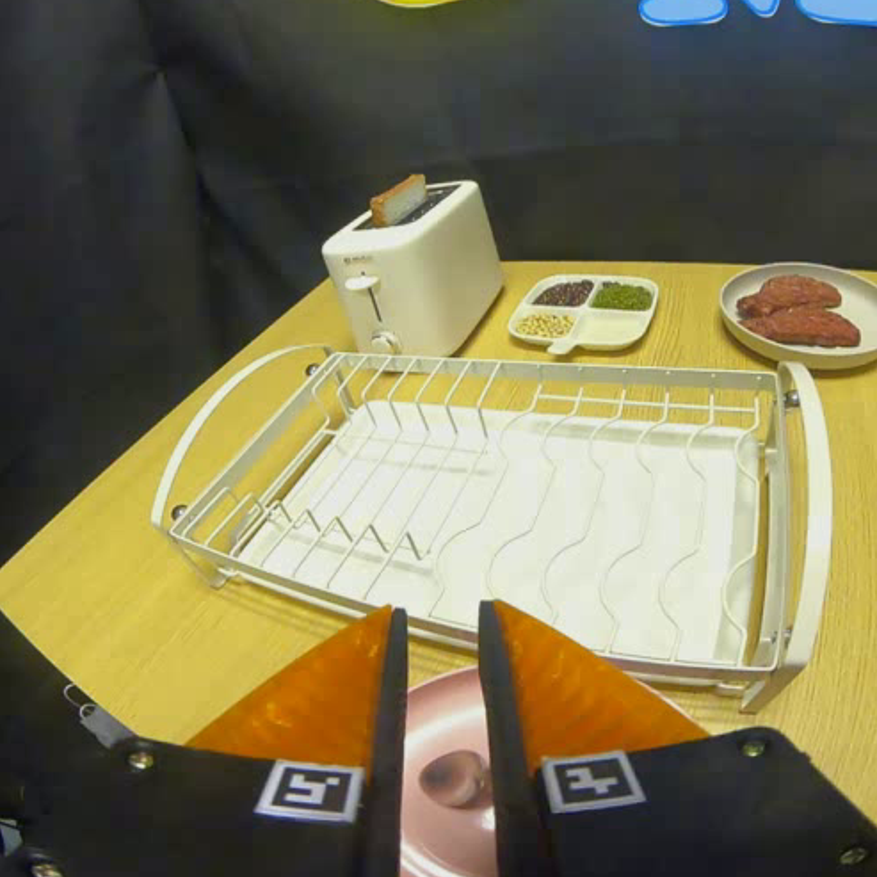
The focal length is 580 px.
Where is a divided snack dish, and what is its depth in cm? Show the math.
Position in the image: (586, 313)
Edges: (511, 315), (655, 315)
Span in pixels = 655 - 511 = 144 px
Real span ≈ 16.3 cm
Distance = focal length * real span / span in pixels = 580 * 16.3 / 144 = 65.7 cm
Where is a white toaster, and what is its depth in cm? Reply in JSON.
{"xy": [413, 267], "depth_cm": 55.5}
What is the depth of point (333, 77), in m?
0.754
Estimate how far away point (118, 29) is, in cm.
74.5
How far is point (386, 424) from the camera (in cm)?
52.6
